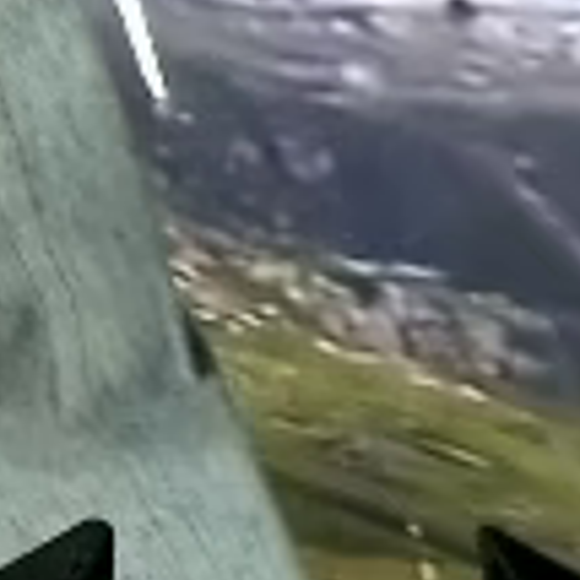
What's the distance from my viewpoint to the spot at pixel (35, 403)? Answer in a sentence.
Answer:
I'd estimate 25.8cm.
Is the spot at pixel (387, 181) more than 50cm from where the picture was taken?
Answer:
No
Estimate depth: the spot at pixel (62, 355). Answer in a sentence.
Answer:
The spot at pixel (62, 355) sits about 25.3cm away.
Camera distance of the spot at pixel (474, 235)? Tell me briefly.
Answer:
About 23.4cm from the camera.
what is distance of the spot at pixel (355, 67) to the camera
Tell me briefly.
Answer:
Estimated at 22.1cm.
